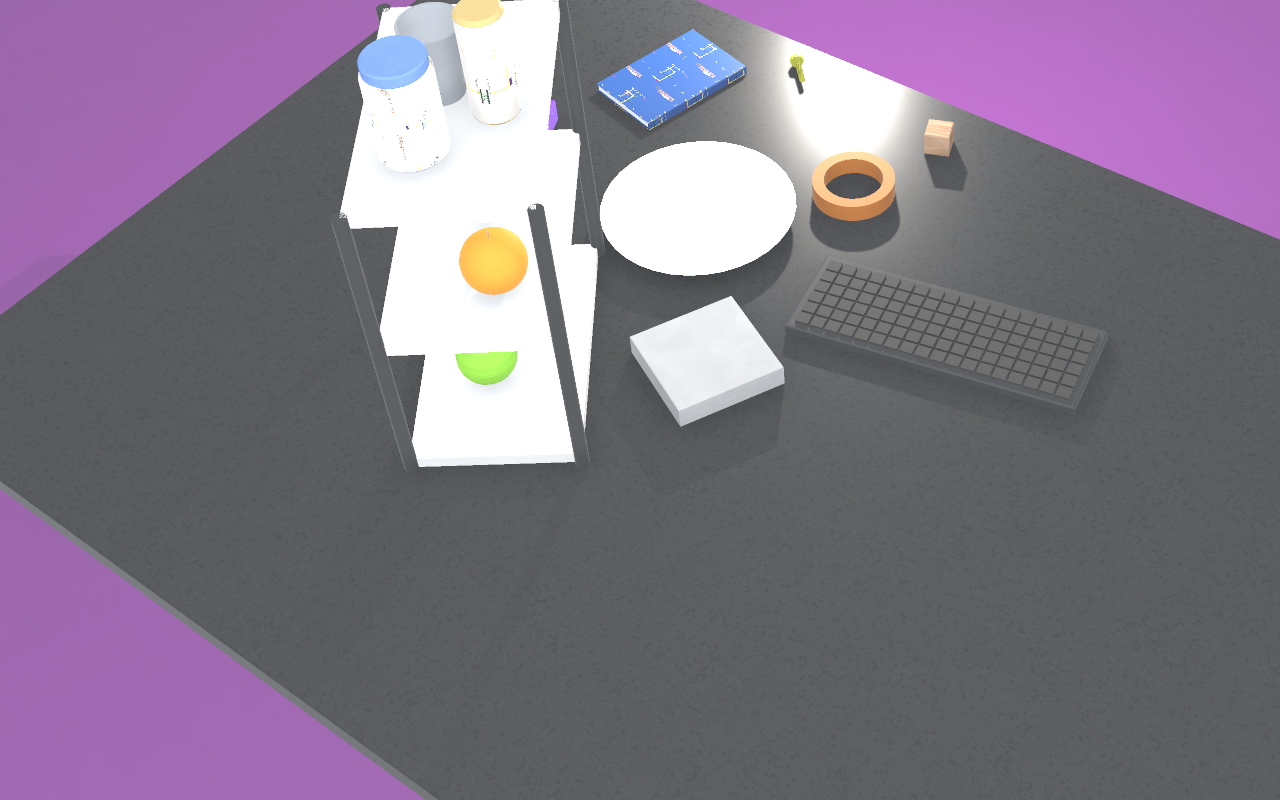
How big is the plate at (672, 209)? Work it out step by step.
Real size ≈ 25.1 cm
Edges: (600, 214), (795, 202)
Size in pixels = √((795 − 600)² + (214 − 202)²) = 195 px
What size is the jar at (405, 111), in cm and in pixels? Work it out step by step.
Real size ≈ 13.7 cm
Edges: (386, 37), (421, 170)
Size in pixels = √((421 − 386)² + (170 − 37)²) = 138 px
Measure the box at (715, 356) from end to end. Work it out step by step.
Real size ≈ 14.3 cm
Edges: (652, 383), (761, 337)
Size in pixels = √((761 − 652)² + (383 − 337)²) = 118 px
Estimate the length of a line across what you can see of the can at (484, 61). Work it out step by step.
Real size ≈ 5.2 cm
Edges: (462, 66), (512, 56)
Size in pixels = √((512 − 462)² + (66 − 56)²) = 51 px
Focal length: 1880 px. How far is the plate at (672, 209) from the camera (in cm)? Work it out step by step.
Depth = focal length × real size ÷ size in pixels = 1880 × 25.1 ÷ 195 = 242.0 cm
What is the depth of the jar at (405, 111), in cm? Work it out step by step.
Depth = focal length × real size ÷ size in pixels = 1880 × 13.7 ÷ 138 = 186.6 cm
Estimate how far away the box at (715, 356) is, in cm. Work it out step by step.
Depth = focal length × real size ÷ size in pixels = 1880 × 14.3 ÷ 118 = 227.8 cm
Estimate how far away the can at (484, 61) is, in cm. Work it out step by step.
Depth = focal length × real size ÷ size in pixels = 1880 × 5.2 ÷ 51 = 191.7 cm
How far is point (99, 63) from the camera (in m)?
3.820
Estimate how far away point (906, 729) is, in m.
1.897
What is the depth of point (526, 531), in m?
2.113
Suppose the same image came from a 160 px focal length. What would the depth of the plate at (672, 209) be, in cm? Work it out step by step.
Depth = focal length × real size ÷ size in pixels = 160 × 25.1 ÷ 195 = 20.6 cm
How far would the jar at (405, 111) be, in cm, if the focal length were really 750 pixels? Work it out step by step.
Depth = focal length × real size ÷ size in pixels = 750 × 13.7 ÷ 138 = 74.5 cm
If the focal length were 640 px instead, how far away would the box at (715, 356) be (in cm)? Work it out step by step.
Depth = focal length × real size ÷ size in pixels = 640 × 14.3 ÷ 118 = 77.6 cm
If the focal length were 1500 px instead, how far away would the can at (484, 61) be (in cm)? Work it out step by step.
Depth = focal length × real size ÷ size in pixels = 1500 × 5.2 ÷ 51 = 152.9 cm
